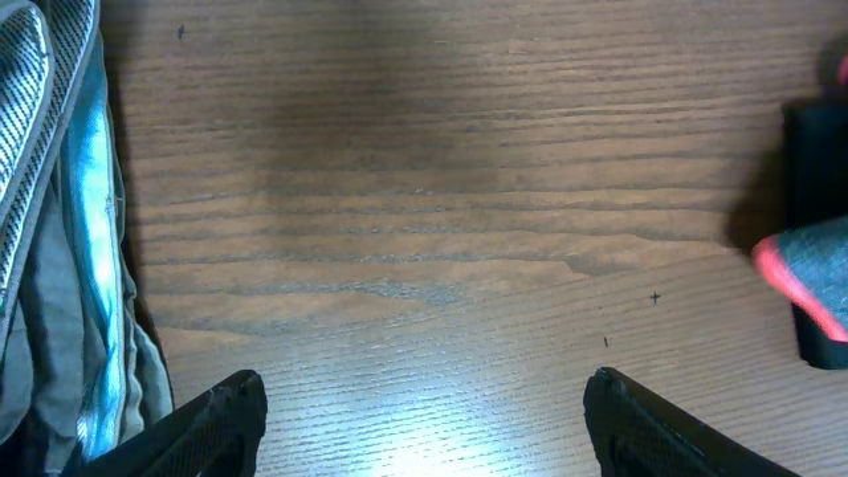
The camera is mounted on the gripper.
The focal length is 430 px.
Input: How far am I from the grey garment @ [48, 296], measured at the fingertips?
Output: Around 6.4 inches, I'd say.
